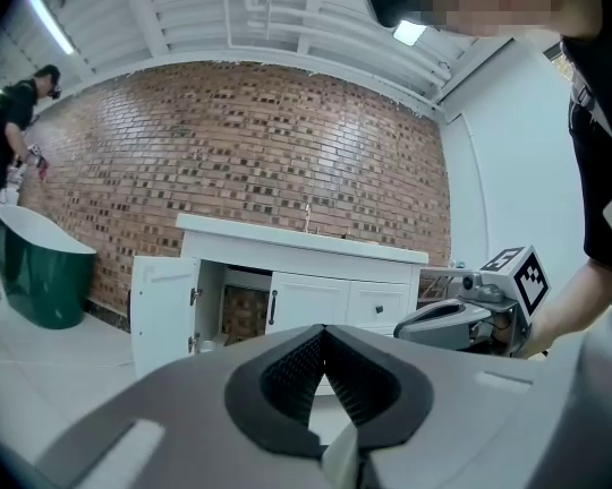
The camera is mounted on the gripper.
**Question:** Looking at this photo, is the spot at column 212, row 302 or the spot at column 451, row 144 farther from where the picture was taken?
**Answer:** The spot at column 451, row 144

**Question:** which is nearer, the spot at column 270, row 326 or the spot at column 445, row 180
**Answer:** The spot at column 270, row 326

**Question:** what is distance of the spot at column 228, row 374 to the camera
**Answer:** 5.0 centimetres

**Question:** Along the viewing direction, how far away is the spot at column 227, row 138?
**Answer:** 107.4 centimetres

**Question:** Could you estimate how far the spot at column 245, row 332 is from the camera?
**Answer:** 99.9 centimetres

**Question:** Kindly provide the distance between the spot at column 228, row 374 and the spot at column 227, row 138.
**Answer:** 141.3 centimetres

